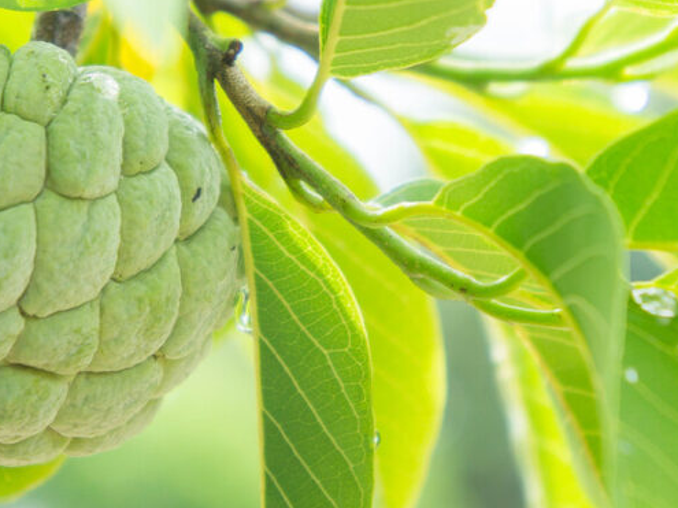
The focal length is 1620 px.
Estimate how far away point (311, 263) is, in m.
0.284
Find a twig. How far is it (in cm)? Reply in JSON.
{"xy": [336, 191], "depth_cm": 26.6}
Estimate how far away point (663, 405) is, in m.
0.226
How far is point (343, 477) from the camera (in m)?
0.279
